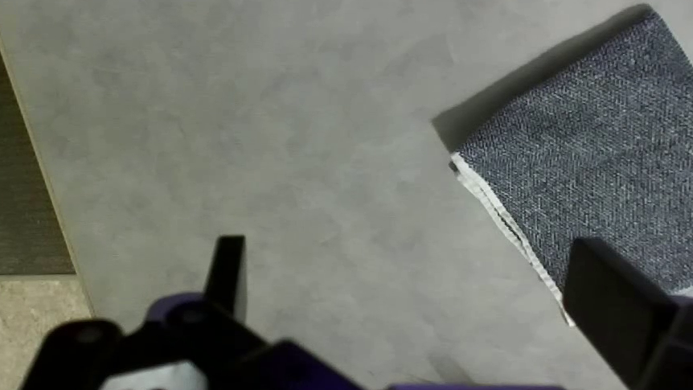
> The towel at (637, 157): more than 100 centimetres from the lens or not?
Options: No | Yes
No
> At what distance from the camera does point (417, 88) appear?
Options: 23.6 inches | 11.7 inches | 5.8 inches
23.6 inches
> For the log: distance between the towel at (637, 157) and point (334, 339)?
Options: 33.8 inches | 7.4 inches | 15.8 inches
15.8 inches
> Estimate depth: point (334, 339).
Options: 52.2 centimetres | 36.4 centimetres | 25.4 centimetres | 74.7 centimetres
74.7 centimetres
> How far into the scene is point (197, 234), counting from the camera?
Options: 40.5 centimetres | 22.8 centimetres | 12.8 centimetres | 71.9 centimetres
71.9 centimetres
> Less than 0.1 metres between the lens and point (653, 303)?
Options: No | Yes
No
